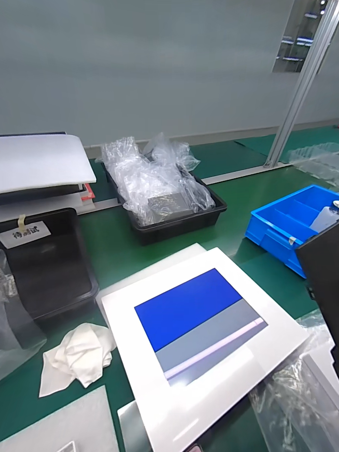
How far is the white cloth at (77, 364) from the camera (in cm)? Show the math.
Endpoints: (38, 396), (111, 333)
Physical span ≈ 16.3 cm
Apparent span = √((111 - 38)² + (396 - 333)²) = 96 px
Focal length ≈ 200 px
Depth = focal length · physical span / apparent span = 200 · 16.3 / 96 = 34.0 cm
